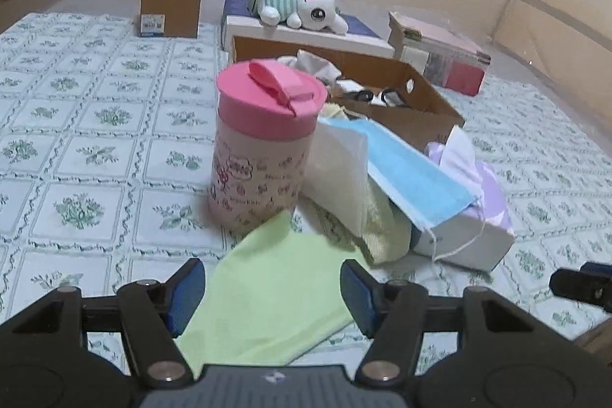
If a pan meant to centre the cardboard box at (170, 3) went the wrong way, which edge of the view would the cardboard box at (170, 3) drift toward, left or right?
left
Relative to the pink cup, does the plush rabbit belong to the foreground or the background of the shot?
the background
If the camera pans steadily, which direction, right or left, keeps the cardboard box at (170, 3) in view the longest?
left
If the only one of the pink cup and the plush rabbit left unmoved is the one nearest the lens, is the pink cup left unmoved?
yes
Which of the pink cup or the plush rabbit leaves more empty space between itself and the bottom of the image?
the plush rabbit
